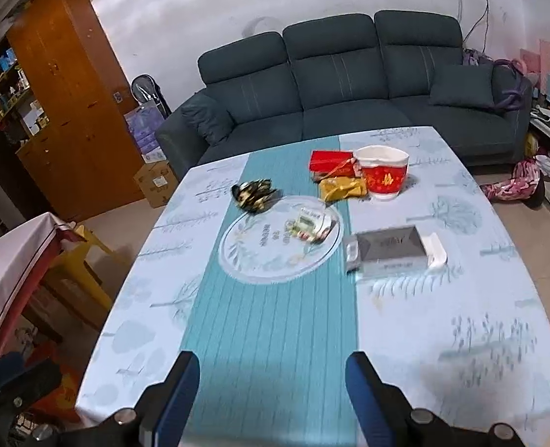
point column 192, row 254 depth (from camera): 19.4 inches
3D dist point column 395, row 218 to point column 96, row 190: 103.6 inches
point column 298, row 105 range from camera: 71.9 inches
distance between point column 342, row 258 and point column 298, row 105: 65.0 inches
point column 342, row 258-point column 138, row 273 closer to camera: point column 342, row 258
